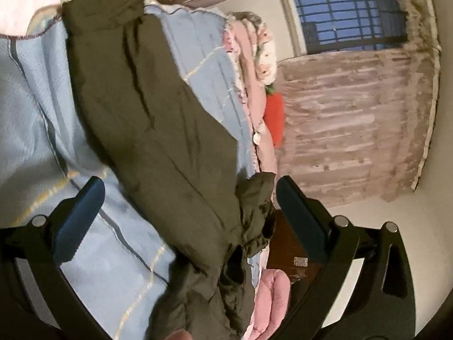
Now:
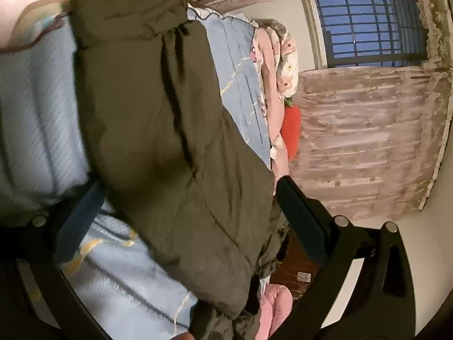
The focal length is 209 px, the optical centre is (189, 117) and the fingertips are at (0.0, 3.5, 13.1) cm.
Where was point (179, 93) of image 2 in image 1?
[136, 64]
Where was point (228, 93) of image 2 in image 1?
[196, 75]
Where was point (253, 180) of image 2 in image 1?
[213, 140]
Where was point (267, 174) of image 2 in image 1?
[231, 140]
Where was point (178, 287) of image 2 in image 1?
[147, 227]
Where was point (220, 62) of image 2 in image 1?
[186, 49]
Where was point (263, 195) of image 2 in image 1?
[228, 157]
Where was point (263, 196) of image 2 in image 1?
[227, 158]
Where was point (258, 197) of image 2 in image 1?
[221, 157]
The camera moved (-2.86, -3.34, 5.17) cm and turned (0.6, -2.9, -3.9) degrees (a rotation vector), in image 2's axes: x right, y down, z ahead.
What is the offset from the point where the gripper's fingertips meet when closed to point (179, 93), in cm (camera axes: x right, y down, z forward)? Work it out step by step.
Same point in image 1: (136, 64)
Lens distortion: too large to triangulate
Estimated depth ≈ 13.7 cm
Right of the camera = (x - centre x) × depth / focal length = (179 - 189) × 13.7 / 209 = -0.7 cm
Down from the camera = (y - centre y) × depth / focal length = (93 - 117) × 13.7 / 209 = -1.6 cm
Offset = (right, down, depth) - fingertips = (-0.7, -1.6, 13.7) - (0.0, 3.5, 13.1) = (-0.7, -5.1, 0.6) cm
Between the fingers? no
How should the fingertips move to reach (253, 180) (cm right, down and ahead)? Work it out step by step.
Same point in image 1: (213, 140)
Lens distortion: too large to triangulate
Estimated depth ≈ 22.2 cm
Right of the camera ≈ 7.3 cm
Down from the camera ≈ 7.2 cm
Offset = (right, down, depth) - fingertips = (7.3, 7.2, 22.2) - (0.0, 3.5, 13.1) = (7.3, 3.7, 9.1) cm
Between the fingers? no
